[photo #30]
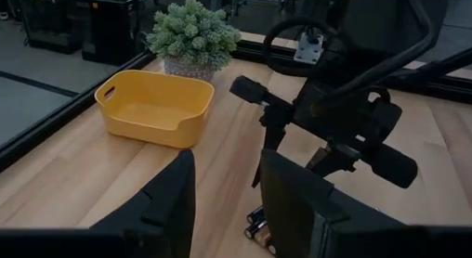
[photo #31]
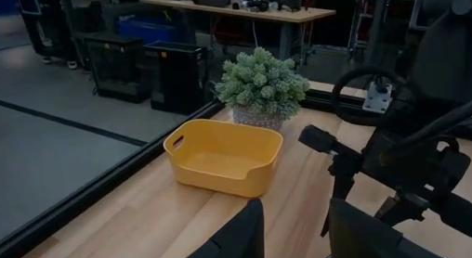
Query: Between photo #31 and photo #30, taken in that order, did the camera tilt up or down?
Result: down
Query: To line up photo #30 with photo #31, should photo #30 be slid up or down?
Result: down
